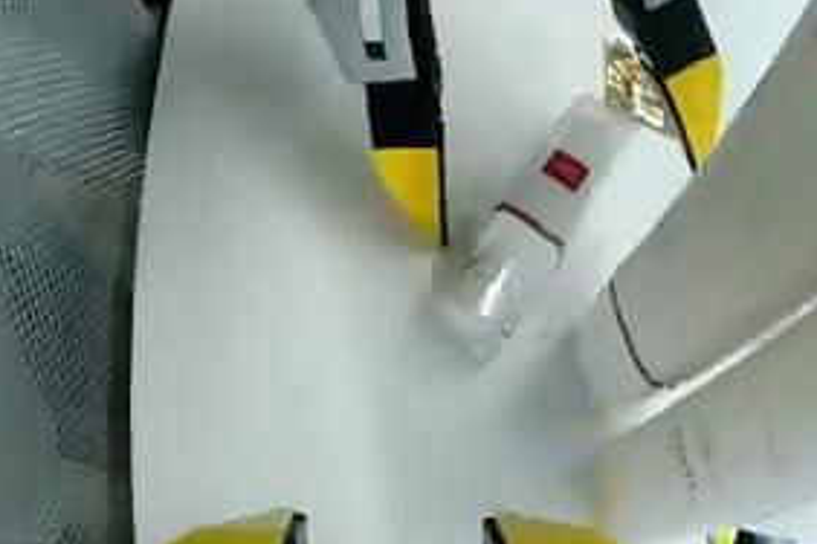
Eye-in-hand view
To bring the small bottle at (x=488, y=287) to the white tube at (x=798, y=186), should the robot move it toward the left or the right side of the image?
Right
Toward the small bottle at (x=488, y=287): does the white tube at (x=798, y=186) go closer to the camera or farther from the camera?
Farther
The small bottle at (x=488, y=287) remains still. In the picture, must the white tube at (x=798, y=186) travel down or up to get to it?
Down
With fingers that open to 1 centimetre, is the small bottle at (x=488, y=287) too wide for the gripper to close around it?
Yes
